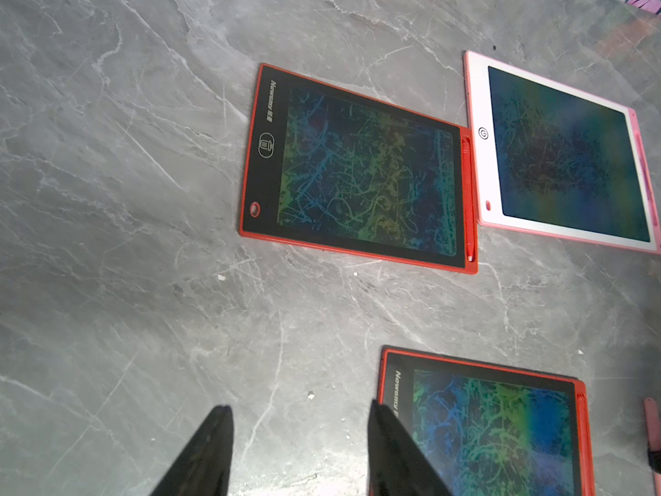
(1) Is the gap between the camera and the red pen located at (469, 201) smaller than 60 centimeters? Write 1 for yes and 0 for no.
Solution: 1
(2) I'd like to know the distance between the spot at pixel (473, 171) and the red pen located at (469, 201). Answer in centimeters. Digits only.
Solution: 3.2
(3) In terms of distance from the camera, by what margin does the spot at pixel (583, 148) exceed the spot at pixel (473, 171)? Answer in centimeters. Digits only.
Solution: 7.1
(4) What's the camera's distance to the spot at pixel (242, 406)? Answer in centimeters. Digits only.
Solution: 20.5
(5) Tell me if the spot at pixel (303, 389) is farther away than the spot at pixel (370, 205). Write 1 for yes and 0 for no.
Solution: 0
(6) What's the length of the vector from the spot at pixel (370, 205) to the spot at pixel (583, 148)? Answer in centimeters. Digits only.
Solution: 30.7
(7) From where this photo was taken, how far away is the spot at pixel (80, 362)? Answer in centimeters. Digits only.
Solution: 17.6
